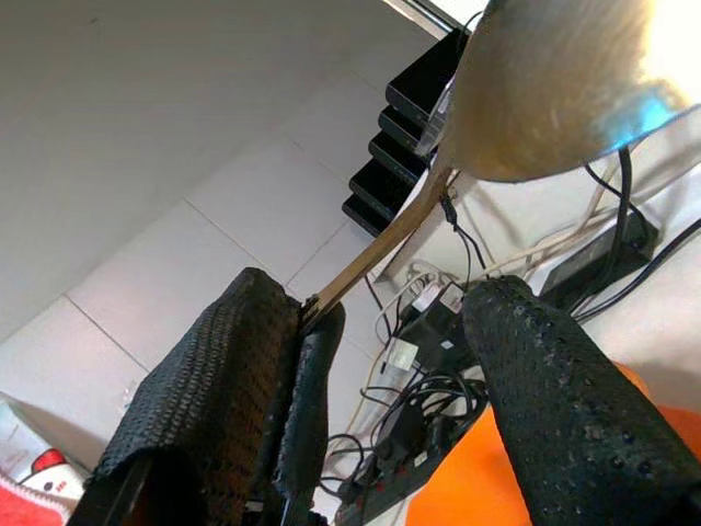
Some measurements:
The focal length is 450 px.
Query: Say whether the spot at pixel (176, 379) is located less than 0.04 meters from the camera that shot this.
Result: No
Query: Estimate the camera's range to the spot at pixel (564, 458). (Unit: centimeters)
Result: 6.3 centimeters, roughly.
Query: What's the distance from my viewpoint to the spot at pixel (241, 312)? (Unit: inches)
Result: I'd estimate 2.9 inches.
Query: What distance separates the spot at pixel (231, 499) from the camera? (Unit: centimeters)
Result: Roughly 6.1 centimeters from the viewpoint.
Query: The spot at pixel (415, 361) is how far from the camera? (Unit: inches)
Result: Somewhere near 27.5 inches.
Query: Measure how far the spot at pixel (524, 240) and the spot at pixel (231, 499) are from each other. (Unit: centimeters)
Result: Around 58.3 centimeters, point to point.
